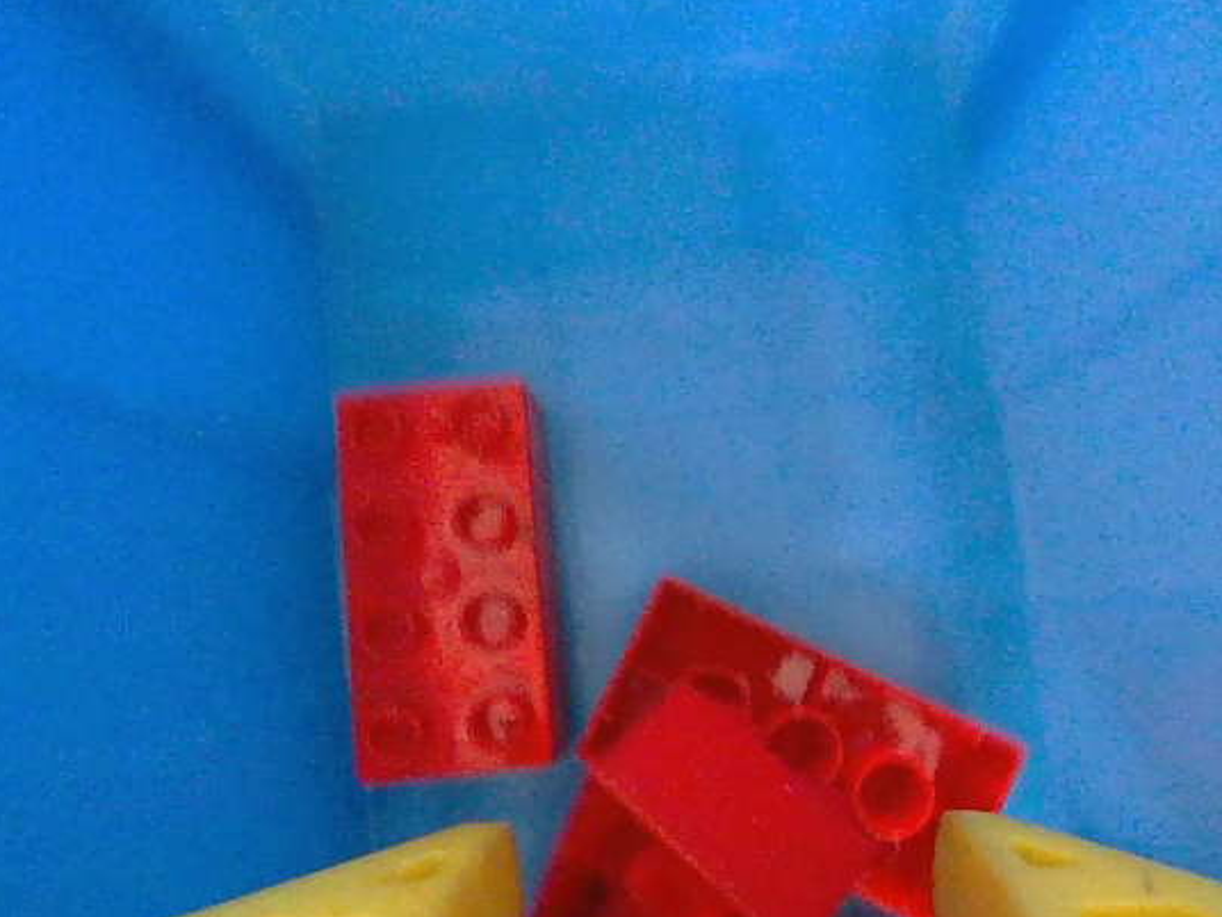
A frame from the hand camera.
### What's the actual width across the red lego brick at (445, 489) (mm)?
33

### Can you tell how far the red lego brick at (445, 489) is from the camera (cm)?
14.7

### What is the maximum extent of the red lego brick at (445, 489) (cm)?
6.4

